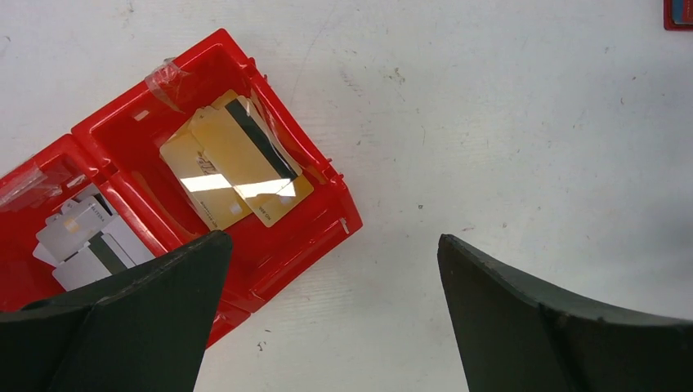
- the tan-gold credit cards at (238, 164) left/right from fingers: 88 millimetres left.
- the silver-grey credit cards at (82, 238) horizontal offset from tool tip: 210 millimetres left.
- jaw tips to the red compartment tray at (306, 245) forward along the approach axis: 73 millimetres.
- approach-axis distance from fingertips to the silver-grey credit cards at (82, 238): 73 millimetres.
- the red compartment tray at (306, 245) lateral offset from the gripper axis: 26 millimetres left.
